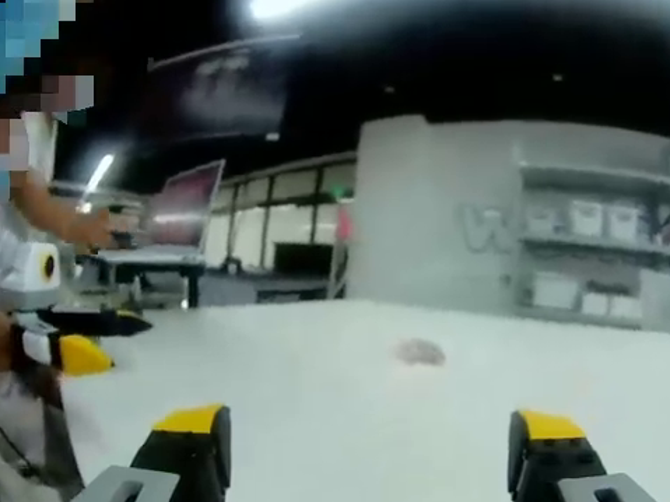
Is the spot at pixel (237,462) out past 0.3 m from the camera? Reply YES or NO. -> NO
Compare the depth of the spot at pixel (526,333) and the spot at pixel (547,154); which is closer to the camera? Tell me briefly. -> Going with the spot at pixel (526,333).
What's the camera's distance to the spot at pixel (599,283)? No need to be exact. Tell me briefly. -> Close to 1.9 m.
Which is at a greater distance from the camera, the spot at pixel (444,306) or the spot at pixel (336,490)? Answer in a sentence. -> The more distant is the spot at pixel (444,306).
Camera-to-spot at pixel (547,306) range? No need to be exact. Answer in a sentence. -> I'd say 1.9 m.
In the actual world, the spot at pixel (336,490) is how far from the spot at pixel (547,154)? No need to be exact. Tell me briefly. -> 3.2 m or so.
